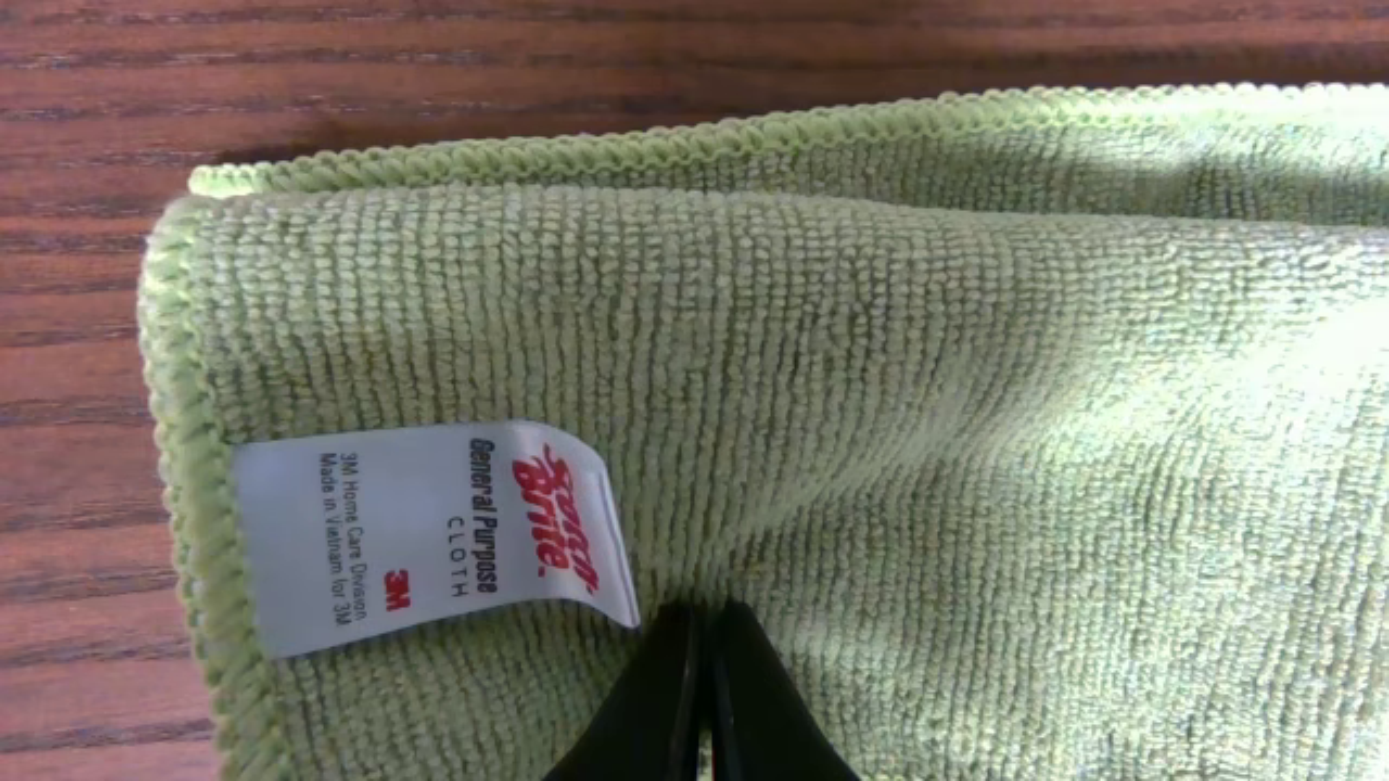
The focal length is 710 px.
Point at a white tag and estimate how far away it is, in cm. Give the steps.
Pixel: (437, 521)
Edge pixels: (246, 550), (616, 518)
Size in the image = √((616 − 246)² + (550 − 518)²) = 371 px
Real size ≈ 4.1 cm
Distance from the camera = focal length × real size ÷ size in the image = 710 × 4.1 ÷ 371 = 7.8 cm
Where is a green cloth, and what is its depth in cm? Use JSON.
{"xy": [951, 343], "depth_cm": 8.3}
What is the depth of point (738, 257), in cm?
7.9
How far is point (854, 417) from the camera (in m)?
0.084
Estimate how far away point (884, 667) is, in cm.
9.4
